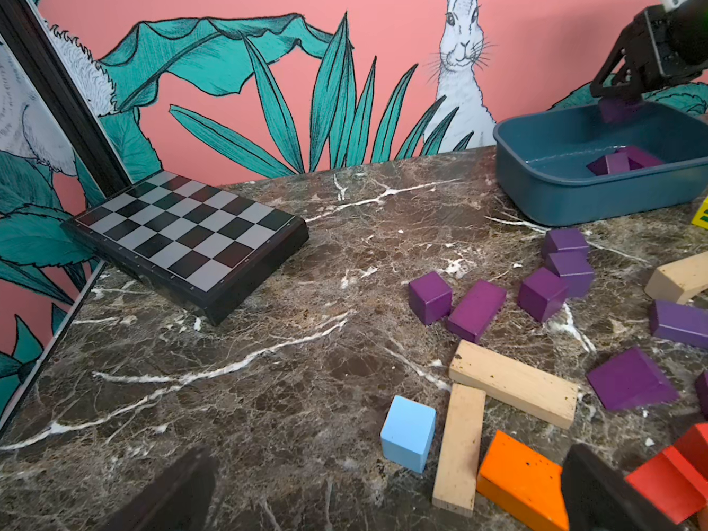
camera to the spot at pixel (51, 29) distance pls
~46.6 centimetres.

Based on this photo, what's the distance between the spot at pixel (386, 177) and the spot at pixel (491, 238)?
~18.8 centimetres.

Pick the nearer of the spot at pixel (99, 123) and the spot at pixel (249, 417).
The spot at pixel (249, 417).

